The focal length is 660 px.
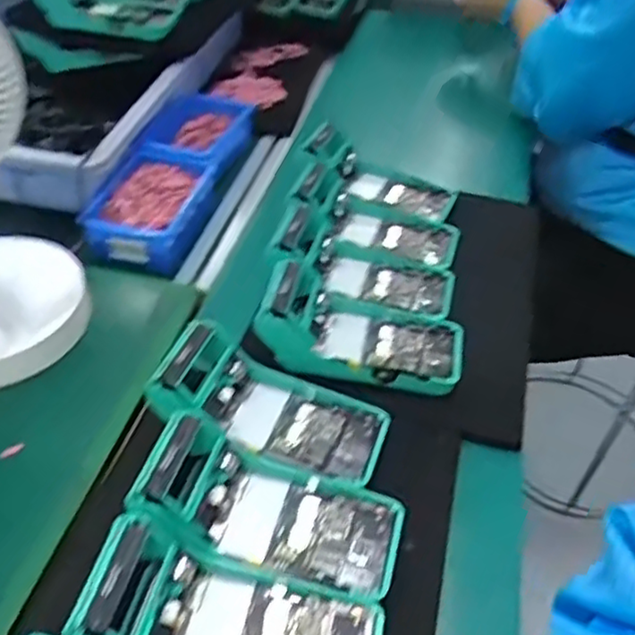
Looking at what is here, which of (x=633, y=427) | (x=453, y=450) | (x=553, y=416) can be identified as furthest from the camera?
(x=553, y=416)

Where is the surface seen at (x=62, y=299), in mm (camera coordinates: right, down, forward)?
(-221, -16, 572)

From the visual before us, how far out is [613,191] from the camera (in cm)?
87.3

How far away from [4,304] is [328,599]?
370mm

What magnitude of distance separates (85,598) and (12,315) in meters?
0.287

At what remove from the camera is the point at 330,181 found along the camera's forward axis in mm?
655

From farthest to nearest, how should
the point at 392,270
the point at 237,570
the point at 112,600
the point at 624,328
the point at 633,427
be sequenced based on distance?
the point at 633,427
the point at 624,328
the point at 392,270
the point at 237,570
the point at 112,600

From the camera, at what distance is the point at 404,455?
48.8cm

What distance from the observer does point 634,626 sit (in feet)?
1.088

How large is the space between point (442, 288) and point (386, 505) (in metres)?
0.242

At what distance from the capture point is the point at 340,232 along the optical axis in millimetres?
677

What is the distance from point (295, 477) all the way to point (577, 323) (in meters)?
0.617

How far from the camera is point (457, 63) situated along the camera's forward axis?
3.234 ft

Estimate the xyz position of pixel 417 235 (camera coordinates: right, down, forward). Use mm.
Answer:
(103, -84, 682)

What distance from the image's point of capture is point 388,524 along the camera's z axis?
0.448 m

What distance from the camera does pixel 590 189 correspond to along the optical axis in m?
0.879

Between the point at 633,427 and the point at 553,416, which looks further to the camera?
the point at 553,416

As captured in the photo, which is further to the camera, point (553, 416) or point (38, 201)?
point (553, 416)

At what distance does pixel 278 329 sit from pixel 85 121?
48.4 cm

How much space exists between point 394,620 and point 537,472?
1.459m

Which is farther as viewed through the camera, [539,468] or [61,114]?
[539,468]

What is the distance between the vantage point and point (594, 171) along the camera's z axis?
2.809ft

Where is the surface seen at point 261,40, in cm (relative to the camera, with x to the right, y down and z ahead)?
(-9.0, -44.4, 106.1)
